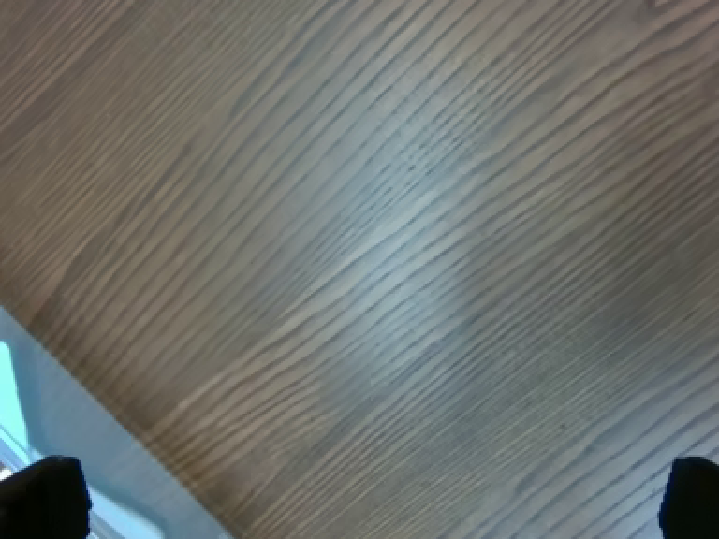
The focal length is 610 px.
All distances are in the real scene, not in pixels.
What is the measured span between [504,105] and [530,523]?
0.242 meters

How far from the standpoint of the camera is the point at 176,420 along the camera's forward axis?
40.0 centimetres

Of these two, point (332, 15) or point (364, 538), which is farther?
point (364, 538)

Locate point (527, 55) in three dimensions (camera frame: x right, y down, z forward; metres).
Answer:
(0.091, -0.117, 0.328)

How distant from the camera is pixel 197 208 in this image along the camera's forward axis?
38.1 cm

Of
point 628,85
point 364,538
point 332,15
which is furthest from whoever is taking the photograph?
point 364,538

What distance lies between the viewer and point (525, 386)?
348 millimetres

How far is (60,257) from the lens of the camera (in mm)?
406

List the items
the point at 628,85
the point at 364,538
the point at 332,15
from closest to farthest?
the point at 628,85, the point at 332,15, the point at 364,538

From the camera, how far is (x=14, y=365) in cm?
39.7

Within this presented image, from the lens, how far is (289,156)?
0.364 metres

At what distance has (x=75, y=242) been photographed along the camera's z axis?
15.85 inches

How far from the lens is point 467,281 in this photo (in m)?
0.349

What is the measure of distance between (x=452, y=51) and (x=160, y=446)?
310 millimetres

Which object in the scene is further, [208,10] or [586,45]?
[208,10]

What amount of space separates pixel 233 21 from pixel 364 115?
9.9cm

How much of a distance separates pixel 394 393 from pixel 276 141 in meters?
0.167

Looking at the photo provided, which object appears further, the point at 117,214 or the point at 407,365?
the point at 117,214

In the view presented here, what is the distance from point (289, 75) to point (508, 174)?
14.0 centimetres

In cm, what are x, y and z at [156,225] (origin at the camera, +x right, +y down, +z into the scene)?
(-12.9, -2.8, 38.8)

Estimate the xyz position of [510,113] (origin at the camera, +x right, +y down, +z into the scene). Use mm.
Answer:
(83, -86, 334)

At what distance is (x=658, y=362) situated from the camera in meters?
0.330

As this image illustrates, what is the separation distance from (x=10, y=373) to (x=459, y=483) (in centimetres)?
29.3
